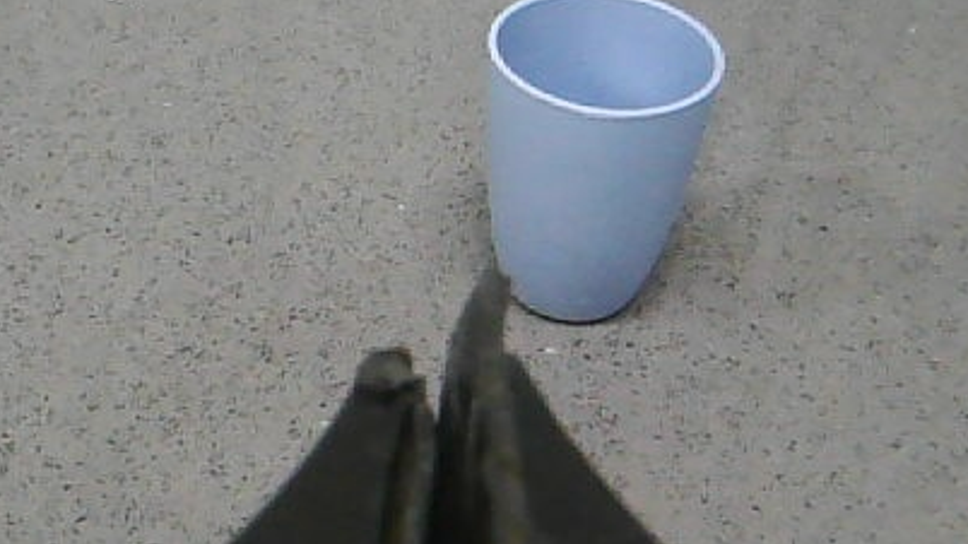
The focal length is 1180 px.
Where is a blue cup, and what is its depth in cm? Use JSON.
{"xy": [605, 78], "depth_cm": 44.3}
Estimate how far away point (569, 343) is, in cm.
43.1
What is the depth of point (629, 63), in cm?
43.5
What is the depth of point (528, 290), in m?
0.432
